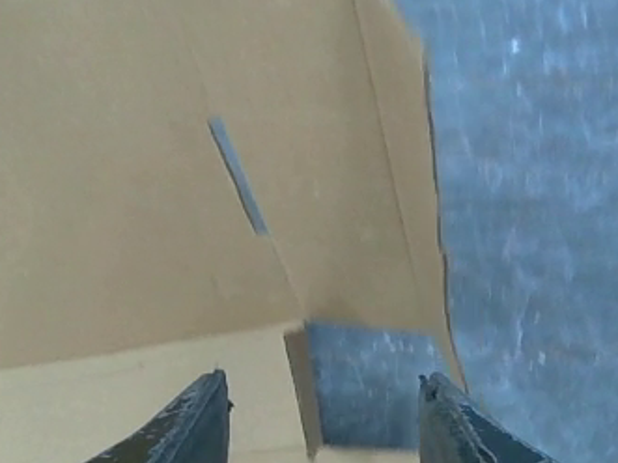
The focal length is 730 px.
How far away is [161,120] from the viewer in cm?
26.2

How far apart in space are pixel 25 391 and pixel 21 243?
0.112m

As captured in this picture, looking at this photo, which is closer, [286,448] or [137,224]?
[137,224]

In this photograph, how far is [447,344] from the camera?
373 mm

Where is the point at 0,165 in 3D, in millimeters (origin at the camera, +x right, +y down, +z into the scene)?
(-115, -24, 280)

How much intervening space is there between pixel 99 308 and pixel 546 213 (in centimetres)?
24.1

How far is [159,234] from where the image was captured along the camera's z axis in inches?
12.07

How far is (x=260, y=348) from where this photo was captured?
0.375 metres

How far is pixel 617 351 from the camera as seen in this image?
0.359 meters

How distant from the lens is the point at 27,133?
268 millimetres

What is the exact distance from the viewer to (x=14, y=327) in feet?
1.161

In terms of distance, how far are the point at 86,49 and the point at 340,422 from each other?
0.717 ft

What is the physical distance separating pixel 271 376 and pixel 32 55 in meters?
0.198

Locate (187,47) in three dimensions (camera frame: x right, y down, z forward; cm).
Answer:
(-3.8, -5.8, 23.9)

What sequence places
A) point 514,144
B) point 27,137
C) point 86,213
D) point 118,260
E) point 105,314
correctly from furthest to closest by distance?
point 514,144 > point 105,314 > point 118,260 > point 86,213 > point 27,137

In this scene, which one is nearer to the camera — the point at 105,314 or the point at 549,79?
the point at 105,314

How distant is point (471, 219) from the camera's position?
0.408 metres

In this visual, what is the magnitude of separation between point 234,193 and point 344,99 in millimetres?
66

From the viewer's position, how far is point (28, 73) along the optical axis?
0.818ft

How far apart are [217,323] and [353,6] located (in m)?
0.180

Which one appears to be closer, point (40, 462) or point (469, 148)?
point (40, 462)

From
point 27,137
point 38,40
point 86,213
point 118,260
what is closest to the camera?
point 38,40

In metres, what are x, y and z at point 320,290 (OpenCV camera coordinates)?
(0.005, 0.028, 0.337)
